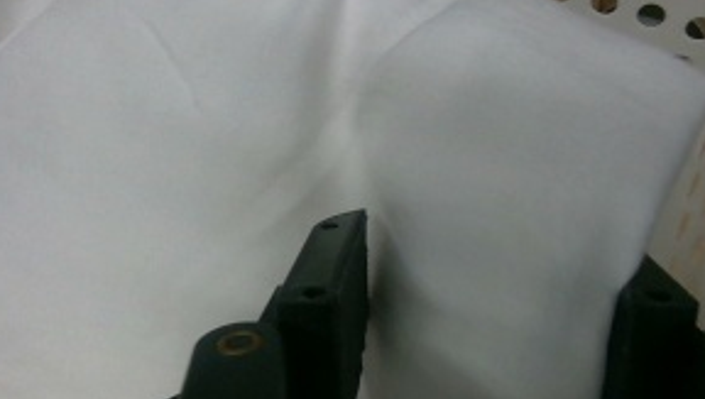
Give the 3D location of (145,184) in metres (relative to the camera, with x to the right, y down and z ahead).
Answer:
(-0.072, -0.005, 0.197)

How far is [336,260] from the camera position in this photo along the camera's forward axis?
3.28 inches

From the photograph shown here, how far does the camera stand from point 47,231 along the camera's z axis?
0.199 metres

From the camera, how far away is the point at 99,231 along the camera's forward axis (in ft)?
0.635

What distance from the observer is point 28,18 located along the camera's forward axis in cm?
23.9

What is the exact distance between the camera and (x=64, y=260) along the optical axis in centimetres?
19.2

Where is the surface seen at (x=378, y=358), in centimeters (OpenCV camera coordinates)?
(0.5, 3.2, 10.6)

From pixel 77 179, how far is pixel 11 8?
0.089 metres

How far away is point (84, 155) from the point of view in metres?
0.210

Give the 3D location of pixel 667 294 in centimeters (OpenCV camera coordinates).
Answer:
(4.6, 1.4, 7.3)

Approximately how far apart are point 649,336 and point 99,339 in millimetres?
167

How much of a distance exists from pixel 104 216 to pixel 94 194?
11mm

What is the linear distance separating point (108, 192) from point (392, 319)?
0.445 feet

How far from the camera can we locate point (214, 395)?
60 mm

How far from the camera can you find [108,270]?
0.608 ft

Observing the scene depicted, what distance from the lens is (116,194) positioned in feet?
0.652

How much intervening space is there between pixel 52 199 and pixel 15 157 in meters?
0.027
